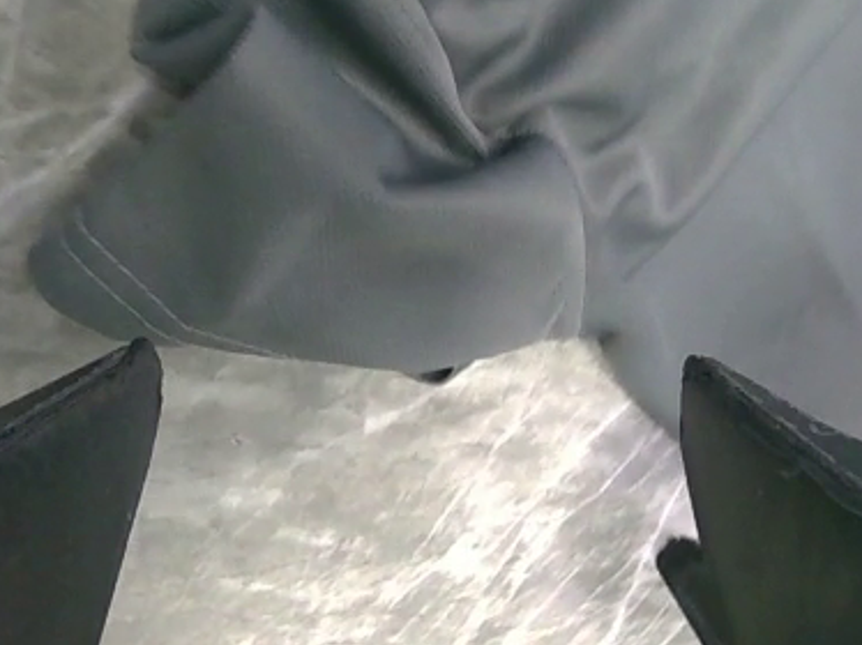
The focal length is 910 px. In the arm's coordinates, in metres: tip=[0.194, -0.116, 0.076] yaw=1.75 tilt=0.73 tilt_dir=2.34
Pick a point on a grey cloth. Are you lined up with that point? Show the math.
Grey cloth: pixel (750, 38)
Going straight down, the gripper lands at: (249, 226)
Error right in the image ≈ 0.161 m
Error up in the image ≈ 0.018 m
Image right, in the arm's axes = (cos(yaw), sin(yaw)) = (cos(1.75), sin(1.75)) = (-0.178, 0.984)
Image up, in the arm's axes = (-sin(yaw), cos(yaw)) = (-0.984, -0.178)
Move = error right × image right + error up × image up = 0.161 × (-0.178, 0.984) + 0.018 × (-0.984, -0.178) = (-0.046, 0.155) m
Goal = tip + move = (0.194, -0.116) + (-0.046, 0.155) = (0.148, 0.039) m
Length of the move = √((-0.046)² + 0.155²) = 0.162 m
Lined up (within 0.02 m)? 0.162 ≥ 0.02, so no
